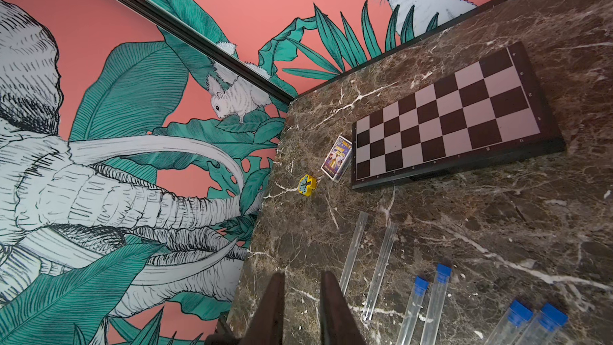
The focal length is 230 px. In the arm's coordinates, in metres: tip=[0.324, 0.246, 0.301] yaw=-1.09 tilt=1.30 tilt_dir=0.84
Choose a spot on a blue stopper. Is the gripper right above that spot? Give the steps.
Blue stopper: at (521, 314)
Spot straight below the gripper: (514, 316)
Error right in the image ~ 0.006 m
Error up in the image ~ 0.001 m
Image right, in the arm's axes = (cos(yaw), sin(yaw)) = (cos(-1.09), sin(-1.09)) = (0.462, -0.887)
Image up, in the arm's axes = (-sin(yaw), cos(yaw)) = (0.887, 0.462)
Move = error right * image right + error up * image up = 0.006 * (0.462, -0.887) + 0.001 * (0.887, 0.462) = (0.004, -0.005) m
Target = tip + move = (0.324, 0.246) + (0.004, -0.005) = (0.328, 0.241) m
Length of the move = sqrt(0.004**2 + (-0.005)**2) = 0.006 m
Lined up (within 0.02 m)? 0.006 < 0.02, so yes
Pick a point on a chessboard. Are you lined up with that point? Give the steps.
Chessboard: at (478, 120)
Spot straight below the gripper: (514, 316)
Error right in the image ~ 0.061 m (measured in the arm's xy plane; from this camera angle, the point appears left of the landing spot)
Error up in the image ~ 0.198 m
Image right, in the arm's axes = (cos(yaw), sin(yaw)) = (cos(-1.09), sin(-1.09)) = (0.462, -0.887)
Image up, in the arm's axes = (-sin(yaw), cos(yaw)) = (0.887, 0.462)
Move = error right * image right + error up * image up = 0.061 * (0.462, -0.887) + 0.198 * (0.887, 0.462) = (0.204, 0.037) m
Target = tip + move = (0.324, 0.246) + (0.204, 0.037) = (0.528, 0.283) m
Length of the move = sqrt(0.204**2 + 0.037**2) = 0.207 m
Lined up (within 0.02 m)? 0.207 >= 0.02, so no
